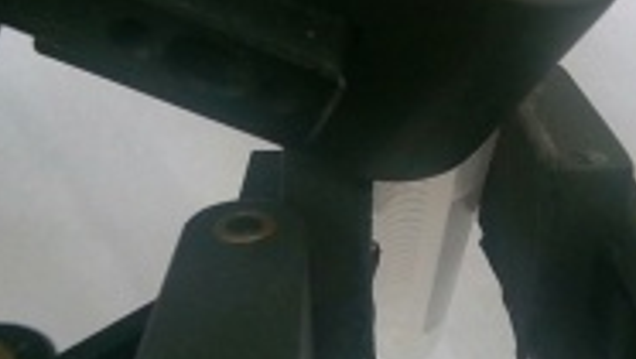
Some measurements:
Input: Estimate the distance between the camera and the spot at pixel (124, 117). No need to be exact. Reply in plain English.
Output: Looks like 9 inches.
Input: Find the depth of the spot at pixel (35, 155). No need to be exact. Reply in plain English.
Output: Its depth is about 9 inches.
Input: Where along the depth axis is the spot at pixel (545, 124), counting from the camera? No need to be exact. Reply in plain English.
Output: Its depth is about 3 inches.
Input: Depth to the spot at pixel (555, 189), please. No need to be exact. Reply in plain English.
Output: Looks like 3 inches.
